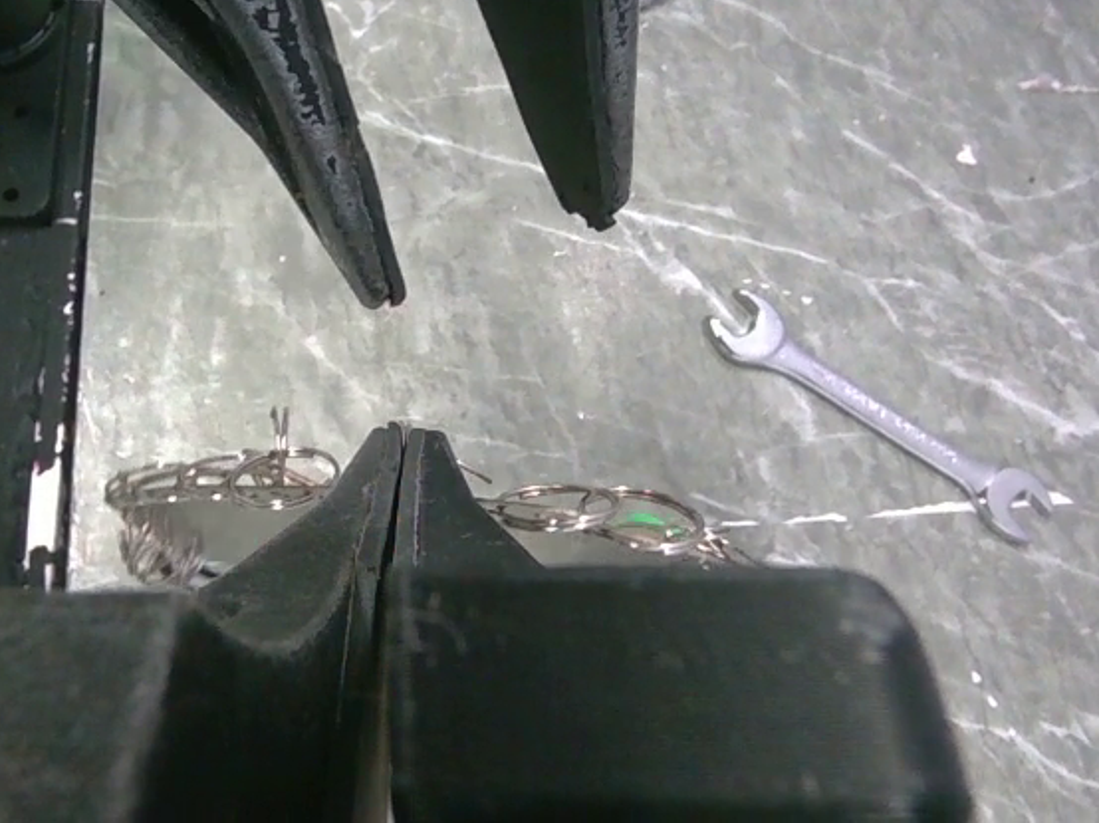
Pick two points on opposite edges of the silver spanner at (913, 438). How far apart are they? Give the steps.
Actual size ~ 13.9 cm
Edge pixels: (747, 329), (1013, 504)
Apparent size = sqrt((1013 - 747)**2 + (504 - 329)**2) = 318 px
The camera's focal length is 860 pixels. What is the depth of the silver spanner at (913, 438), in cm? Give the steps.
Depth = focal length * actual size / apparent size = 860 * 13.9 / 318 = 37.6 cm
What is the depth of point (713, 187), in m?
0.41
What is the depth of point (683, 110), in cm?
42.8
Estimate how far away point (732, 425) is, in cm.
37.5
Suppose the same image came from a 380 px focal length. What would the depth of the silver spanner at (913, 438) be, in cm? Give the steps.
Depth = focal length * actual size / apparent size = 380 * 13.9 / 318 = 16.6 cm
